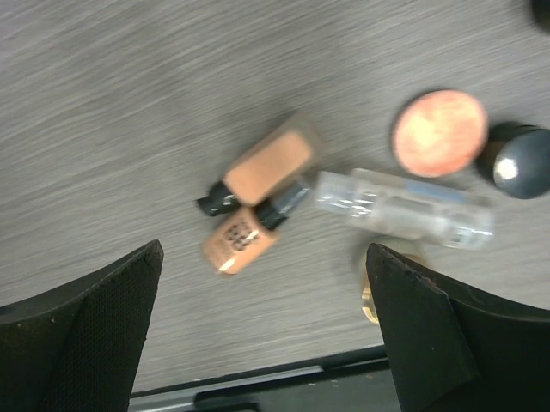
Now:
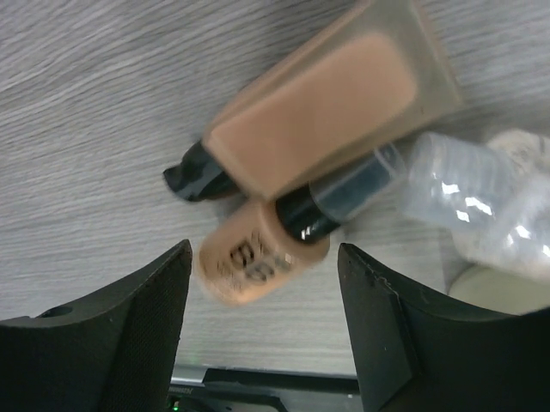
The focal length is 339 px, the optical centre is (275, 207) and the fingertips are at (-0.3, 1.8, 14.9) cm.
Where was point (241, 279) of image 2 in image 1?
[229, 247]
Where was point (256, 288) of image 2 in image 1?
[237, 253]
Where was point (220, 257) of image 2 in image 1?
[218, 237]
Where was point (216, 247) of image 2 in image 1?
[216, 233]
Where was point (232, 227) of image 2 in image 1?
[228, 222]
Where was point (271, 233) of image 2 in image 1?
[251, 222]
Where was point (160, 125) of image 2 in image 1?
[190, 180]
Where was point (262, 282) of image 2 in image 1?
[242, 249]
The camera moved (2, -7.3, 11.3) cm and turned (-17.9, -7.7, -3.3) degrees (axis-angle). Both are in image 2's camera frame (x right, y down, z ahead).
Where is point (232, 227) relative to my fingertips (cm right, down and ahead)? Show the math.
Same point in image 1: (228, 222)
Lens distortion: small
With the camera's turn undone = (228, 222) rotated by (17.9, 7.7, 3.3) degrees = (276, 113)
Disparity in y = 113 - 227 = -114 px
Pixels from centre = 113 - 207 = -94 px
Depth = (focal length * move down - pixels from centre * move ahead) / disparity = (339 * (-7.3) - (-94) * 11.3) / (-114) = (-2474.7 - (-1062.2)) / (-114) = -1412.5 / (-114) = 12.4 cm
Right of the camera = (x - centre x) * depth / focal length = (232 - 275) * 12.4 / 339 = -1.6 cm
Down from the camera = (y - centre y) * depth / focal length = (227 - 207) * 12.4 / 339 = 0.7 cm
From the fingertips = (right, down, depth) - fingertips = (-1.6, 0.7, 12.4) - (-0.3, 1.8, 14.9) = (-1.3, -1.1, -2.5) cm
Between the fingers? no
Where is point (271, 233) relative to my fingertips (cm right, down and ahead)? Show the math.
Same point in image 1: (251, 222)
Lens distortion: small
With the camera's turn undone = (251, 222) rotated by (17.9, 7.7, 3.3) degrees = (299, 114)
Disparity in y = 114 - 233 = -119 px
Pixels from centre = 114 - 207 = -93 px
Depth = (focal length * move down - pixels from centre * move ahead) / disparity = (339 * (-7.3) - (-93) * 11.3) / (-119) = (-2474.7 - (-1050.9)) / (-119) = -1423.8 / (-119) = 12.0 cm
Right of the camera = (x - centre x) * depth / focal length = (271 - 275) * 12.0 / 339 = -0.1 cm
Down from the camera = (y - centre y) * depth / focal length = (233 - 207) * 12.0 / 339 = 0.9 cm
From the fingertips = (right, down, depth) - fingertips = (-0.1, 0.9, 12.0) - (-0.3, 1.8, 14.9) = (0.2, -0.9, -2.9) cm
Between the fingers? no
